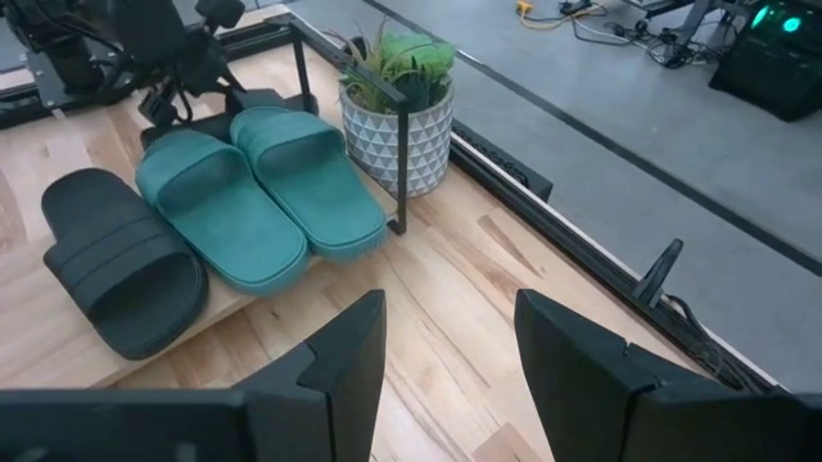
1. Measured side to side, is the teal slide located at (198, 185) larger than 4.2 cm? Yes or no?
Yes.
